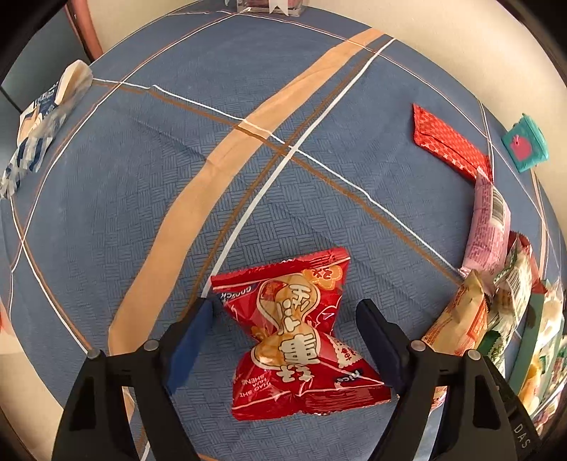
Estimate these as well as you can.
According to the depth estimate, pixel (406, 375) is 2.3 in from the camera.
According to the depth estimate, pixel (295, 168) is 5.3 in from the camera.
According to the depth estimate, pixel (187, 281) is 4.5 in from the camera.
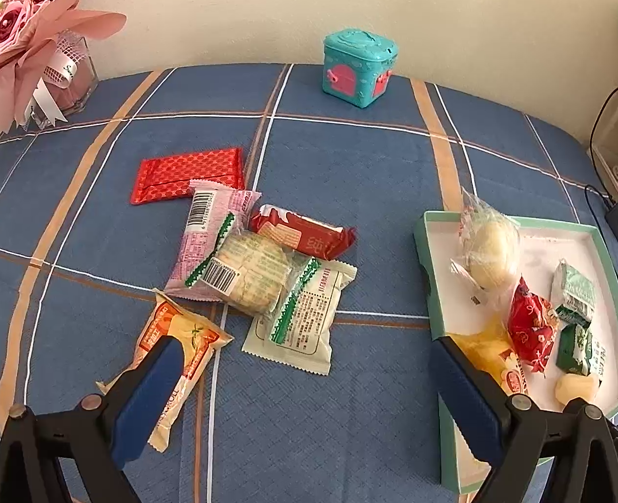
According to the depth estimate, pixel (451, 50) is 14.9 in from the camera.
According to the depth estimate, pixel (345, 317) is 8.9 in from the camera.
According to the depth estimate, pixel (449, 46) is 14.7 in from the camera.
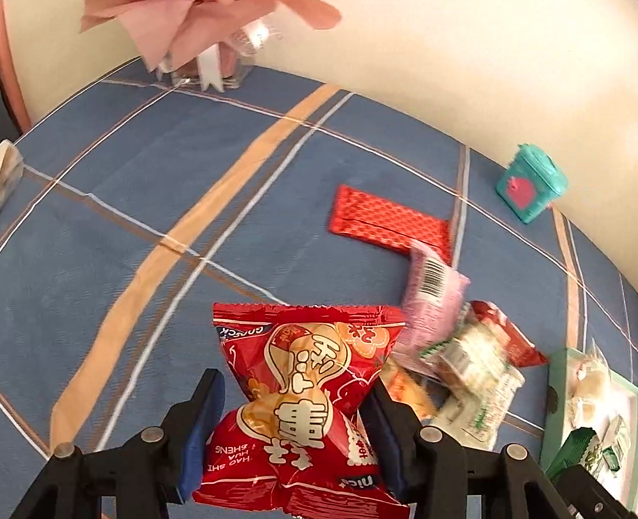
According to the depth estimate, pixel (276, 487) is 2.7 in from the camera.
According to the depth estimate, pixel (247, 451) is 2.7 in from the camera.
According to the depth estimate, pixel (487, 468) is 2.3 in from the camera.
